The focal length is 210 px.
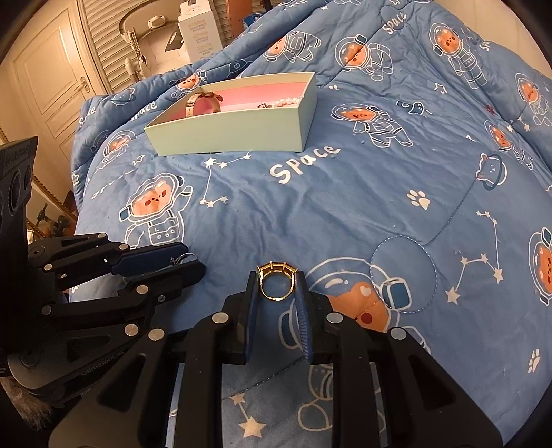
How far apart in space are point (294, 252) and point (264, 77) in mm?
275

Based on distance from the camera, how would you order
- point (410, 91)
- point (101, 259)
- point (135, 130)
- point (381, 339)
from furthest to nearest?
point (135, 130)
point (410, 91)
point (101, 259)
point (381, 339)

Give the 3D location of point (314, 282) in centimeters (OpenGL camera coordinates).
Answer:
(2.3, -3.6, -12.1)

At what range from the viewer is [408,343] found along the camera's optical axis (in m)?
0.057

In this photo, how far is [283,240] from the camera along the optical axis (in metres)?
0.141

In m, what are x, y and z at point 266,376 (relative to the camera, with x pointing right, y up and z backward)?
(-0.005, -0.081, -0.090)

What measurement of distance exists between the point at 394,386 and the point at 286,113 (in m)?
0.196

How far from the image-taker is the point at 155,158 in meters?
0.248

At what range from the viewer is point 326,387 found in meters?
0.082

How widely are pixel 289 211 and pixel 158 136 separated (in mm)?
198

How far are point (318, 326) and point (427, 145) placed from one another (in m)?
0.223

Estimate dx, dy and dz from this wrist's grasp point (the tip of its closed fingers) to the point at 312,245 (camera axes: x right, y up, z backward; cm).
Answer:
(2.3, 2.1, -0.7)

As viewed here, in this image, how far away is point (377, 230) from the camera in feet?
0.445

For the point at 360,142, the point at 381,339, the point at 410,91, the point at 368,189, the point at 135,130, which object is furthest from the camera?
the point at 135,130

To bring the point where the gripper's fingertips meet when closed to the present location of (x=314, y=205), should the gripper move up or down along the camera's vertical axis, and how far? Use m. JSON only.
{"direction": "up", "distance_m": 0.049}

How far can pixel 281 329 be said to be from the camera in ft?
0.348

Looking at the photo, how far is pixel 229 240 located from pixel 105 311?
0.315 ft

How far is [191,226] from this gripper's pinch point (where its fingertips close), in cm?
8.1

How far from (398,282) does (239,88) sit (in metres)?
0.338

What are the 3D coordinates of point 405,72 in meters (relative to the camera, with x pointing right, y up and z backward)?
(0.225, 0.258, -0.245)

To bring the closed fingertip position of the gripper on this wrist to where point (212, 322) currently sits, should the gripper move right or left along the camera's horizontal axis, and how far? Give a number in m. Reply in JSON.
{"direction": "left", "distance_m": 0.026}

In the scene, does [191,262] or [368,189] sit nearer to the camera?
[191,262]

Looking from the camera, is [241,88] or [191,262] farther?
[241,88]

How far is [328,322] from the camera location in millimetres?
76

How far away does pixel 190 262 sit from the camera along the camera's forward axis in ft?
0.413

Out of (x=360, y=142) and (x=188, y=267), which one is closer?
(x=188, y=267)

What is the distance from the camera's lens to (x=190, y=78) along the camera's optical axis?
341 mm
